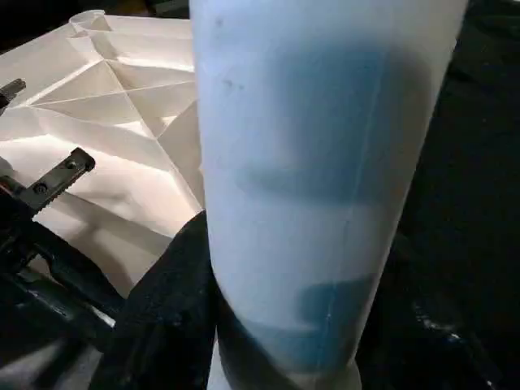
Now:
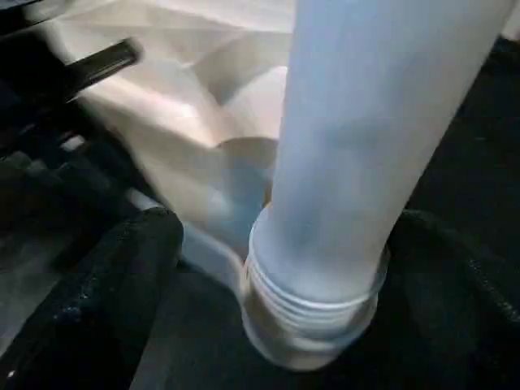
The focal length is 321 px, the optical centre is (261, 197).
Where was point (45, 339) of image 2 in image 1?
on the gripper
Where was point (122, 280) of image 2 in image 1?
on the gripper
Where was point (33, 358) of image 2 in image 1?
on the gripper
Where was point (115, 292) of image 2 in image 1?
on the gripper
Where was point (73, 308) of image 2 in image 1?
on the gripper
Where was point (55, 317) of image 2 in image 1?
on the gripper
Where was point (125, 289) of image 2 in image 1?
on the gripper
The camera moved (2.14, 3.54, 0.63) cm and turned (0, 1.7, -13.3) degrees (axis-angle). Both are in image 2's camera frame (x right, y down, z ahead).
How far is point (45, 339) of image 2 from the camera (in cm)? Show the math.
In image 1: it moves with the camera, so can't triangulate
Estimated depth ~ 5.0 cm
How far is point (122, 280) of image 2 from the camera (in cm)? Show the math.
In image 1: it moves with the camera, so can't triangulate
Estimated depth ~ 6.5 cm
